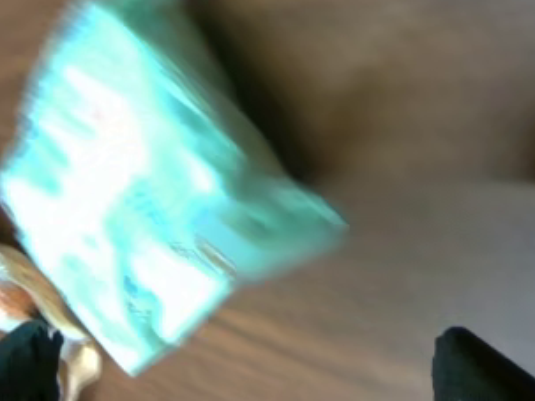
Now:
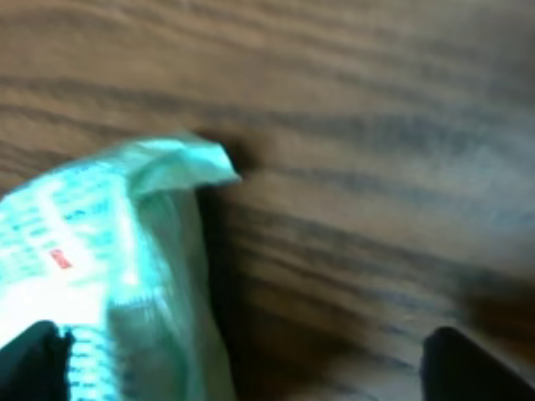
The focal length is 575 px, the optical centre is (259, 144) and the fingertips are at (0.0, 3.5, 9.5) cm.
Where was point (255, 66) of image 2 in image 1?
out of view
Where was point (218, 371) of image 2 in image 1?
[251, 147]
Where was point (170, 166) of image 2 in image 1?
out of view
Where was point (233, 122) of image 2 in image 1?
out of view
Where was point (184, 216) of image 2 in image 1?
[179, 27]
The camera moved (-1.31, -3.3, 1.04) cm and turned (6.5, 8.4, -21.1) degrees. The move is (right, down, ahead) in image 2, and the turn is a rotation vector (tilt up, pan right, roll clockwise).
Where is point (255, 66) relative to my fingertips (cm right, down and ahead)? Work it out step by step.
Match in image 1: out of view, so can't triangulate
Depth by eye ≈ 12.7 cm
Right of the camera = (x - centre x) · depth / focal length = (255 - 259) · 12.7 / 575 = -0.1 cm
Down from the camera = (y - centre y) · depth / focal length = (66 - 144) · 12.7 / 575 = -1.7 cm
Offset = (right, down, depth) - fingertips = (-0.1, -1.7, 12.7) - (0.0, 3.5, 9.5) = (-0.1, -5.2, 3.2) cm
Between the fingers? no
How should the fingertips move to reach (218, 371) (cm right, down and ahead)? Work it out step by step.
Match in image 1: (251, 147)
Lens distortion: small
Corrected for the turn = (251, 147) rotated by (-6.5, -8.4, 21.1) degrees = (155, 193)
Disparity in y = 193 - 371 = -178 px
Pixels from centre = 193 - 144 = 49 px
Depth = (focal length · move down - pixels from centre · move ahead) / disparity = (575 · (-3.3) - 49 · 1.04) / (-178) = (-1897.5 - 50.96) / (-178) = -1948.46 / (-178) = 10.9 cm
Right of the camera = (x - centre x) · depth / focal length = (218 - 259) · 10.9 / 575 = -0.8 cm
Down from the camera = (y - centre y) · depth / focal length = (371 - 144) · 10.9 / 575 = 4.3 cm
Offset = (right, down, depth) - fingertips = (-0.8, 4.3, 10.9) - (0.0, 3.5, 9.5) = (-0.8, 0.8, 1.4) cm
Between the fingers? maybe
